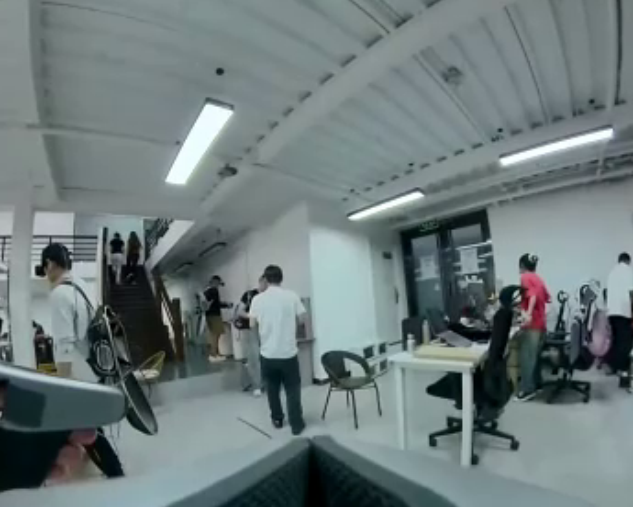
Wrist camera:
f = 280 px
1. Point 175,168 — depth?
2228 mm
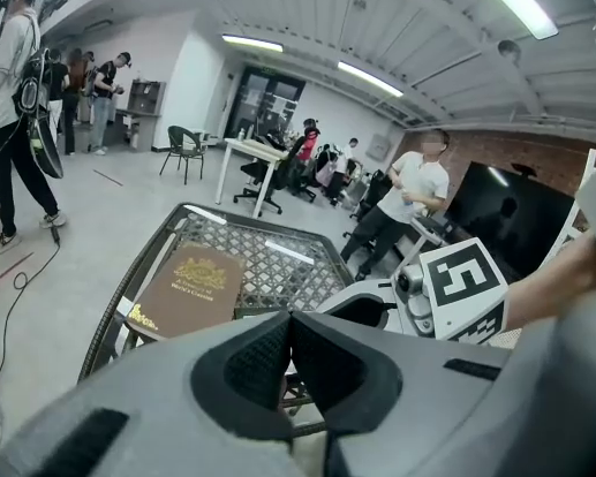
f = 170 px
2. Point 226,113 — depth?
3908 mm
